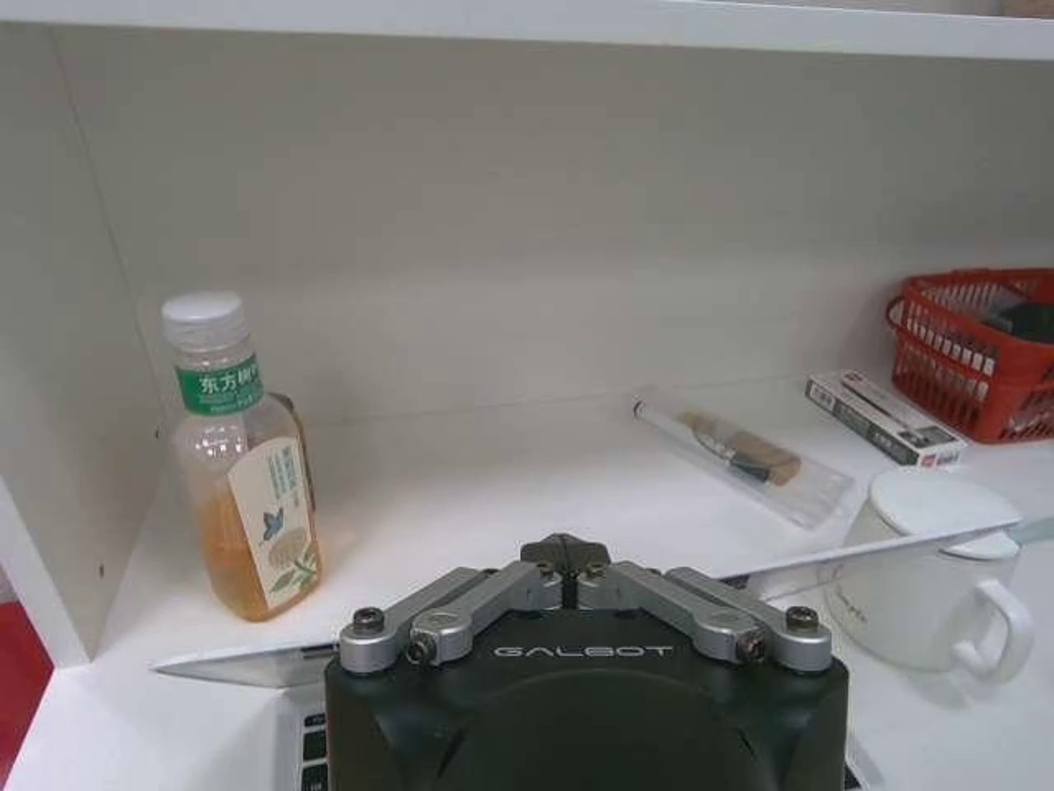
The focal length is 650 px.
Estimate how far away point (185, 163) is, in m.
0.443
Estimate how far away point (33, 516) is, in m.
0.307
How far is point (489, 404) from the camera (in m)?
0.599
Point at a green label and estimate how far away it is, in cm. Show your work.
Pixel: (221, 388)
Endpoints: (217, 369), (225, 415)
Apparent size = √((225 − 217)² + (415 − 369)²) = 47 px
Physical size ≈ 2.3 cm
Depth = focal length × physical size ÷ apparent size = 650 × 2.3 ÷ 47 = 31.8 cm
